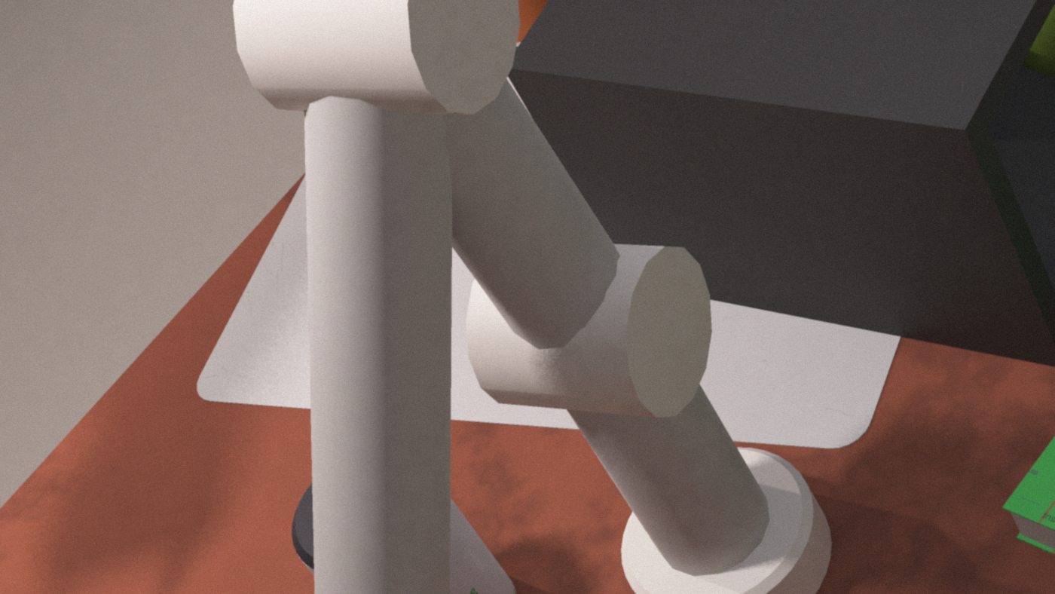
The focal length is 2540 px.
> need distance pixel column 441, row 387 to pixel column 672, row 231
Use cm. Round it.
32 cm
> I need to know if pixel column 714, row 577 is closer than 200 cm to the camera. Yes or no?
yes
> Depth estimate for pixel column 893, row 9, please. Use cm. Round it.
117 cm
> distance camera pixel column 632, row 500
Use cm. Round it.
116 cm
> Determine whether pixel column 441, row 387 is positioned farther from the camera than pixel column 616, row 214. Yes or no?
no
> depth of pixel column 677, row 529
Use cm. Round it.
116 cm
